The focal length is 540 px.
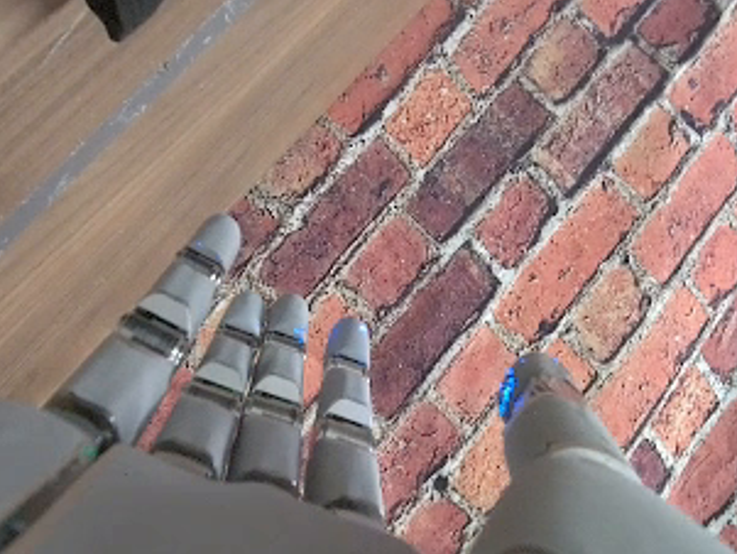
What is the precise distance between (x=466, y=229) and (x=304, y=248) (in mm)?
170

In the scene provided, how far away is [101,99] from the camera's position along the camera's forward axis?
239 mm

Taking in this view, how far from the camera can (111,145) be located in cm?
26.8

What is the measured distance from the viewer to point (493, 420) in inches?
22.11

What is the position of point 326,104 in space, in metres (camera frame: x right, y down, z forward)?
(-0.044, -0.151, 0.552)

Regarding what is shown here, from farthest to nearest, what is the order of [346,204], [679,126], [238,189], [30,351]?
[679,126] → [346,204] → [238,189] → [30,351]

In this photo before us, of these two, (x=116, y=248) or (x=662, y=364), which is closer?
(x=116, y=248)

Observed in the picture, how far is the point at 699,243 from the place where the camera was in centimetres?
64.1

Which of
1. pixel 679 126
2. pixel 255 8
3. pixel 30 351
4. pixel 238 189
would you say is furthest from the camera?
pixel 679 126

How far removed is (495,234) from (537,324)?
3.85 inches

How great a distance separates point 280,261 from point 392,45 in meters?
0.24

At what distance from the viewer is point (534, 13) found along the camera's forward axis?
650 millimetres

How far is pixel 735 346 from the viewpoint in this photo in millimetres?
636

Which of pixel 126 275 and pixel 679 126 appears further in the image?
pixel 679 126

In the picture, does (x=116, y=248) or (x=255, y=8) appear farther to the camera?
(x=116, y=248)

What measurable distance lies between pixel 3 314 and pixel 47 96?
0.14 m

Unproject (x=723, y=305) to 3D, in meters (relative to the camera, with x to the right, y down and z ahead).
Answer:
(0.385, 0.033, 0.639)

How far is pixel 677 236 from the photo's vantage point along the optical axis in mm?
635

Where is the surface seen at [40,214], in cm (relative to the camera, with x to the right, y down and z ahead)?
(-15.8, -2.7, 25.4)

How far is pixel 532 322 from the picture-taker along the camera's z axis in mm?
586

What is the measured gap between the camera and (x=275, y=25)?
1.111 ft

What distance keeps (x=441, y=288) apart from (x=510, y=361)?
3.95 inches

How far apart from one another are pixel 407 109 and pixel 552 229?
0.627ft
